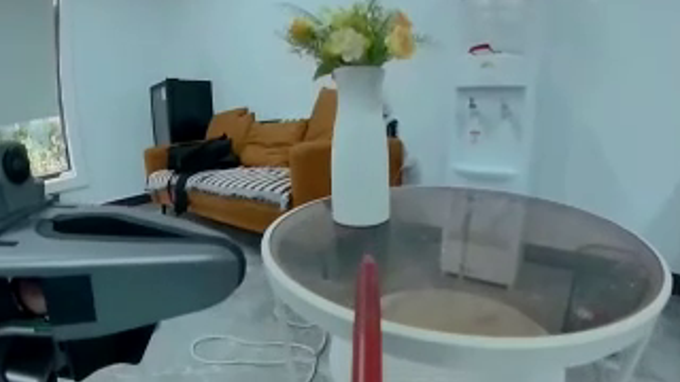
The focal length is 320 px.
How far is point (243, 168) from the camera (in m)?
1.73
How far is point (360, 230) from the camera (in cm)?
49.9
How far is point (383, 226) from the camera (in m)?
0.52
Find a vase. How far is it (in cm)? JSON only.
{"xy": [358, 132], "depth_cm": 45.9}
